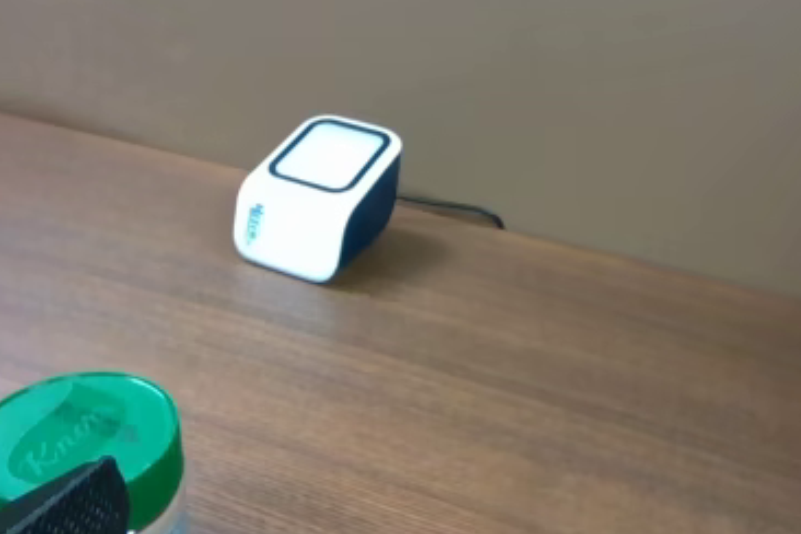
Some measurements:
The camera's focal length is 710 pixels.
fingertips to the jar at (84, 416), forward component along the tool axis only? In cm, please. 12.6 cm
Would you need to slide right to line up with the jar at (84, 416)? nope
